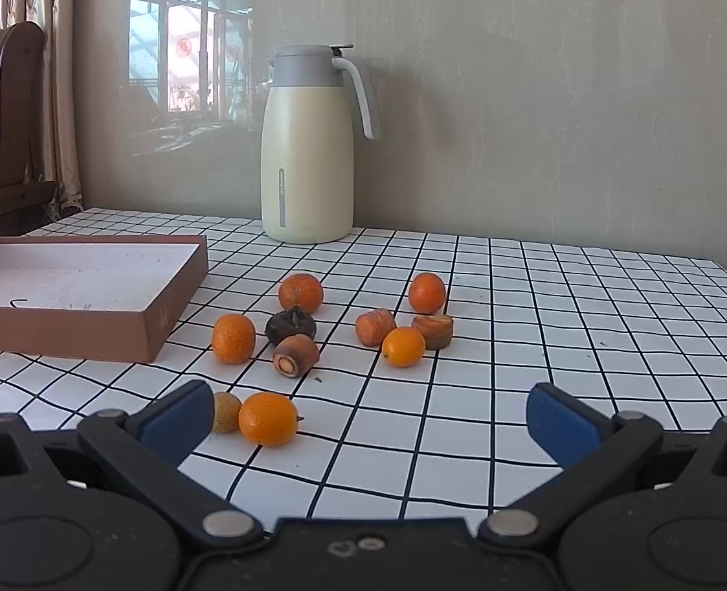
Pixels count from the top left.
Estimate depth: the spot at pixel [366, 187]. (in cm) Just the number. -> 75.7
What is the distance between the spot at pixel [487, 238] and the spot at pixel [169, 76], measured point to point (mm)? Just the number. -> 625
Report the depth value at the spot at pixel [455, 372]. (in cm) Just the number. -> 37.5
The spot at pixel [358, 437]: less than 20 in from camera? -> yes
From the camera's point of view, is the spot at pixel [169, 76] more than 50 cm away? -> yes
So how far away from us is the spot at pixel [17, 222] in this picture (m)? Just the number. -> 0.755
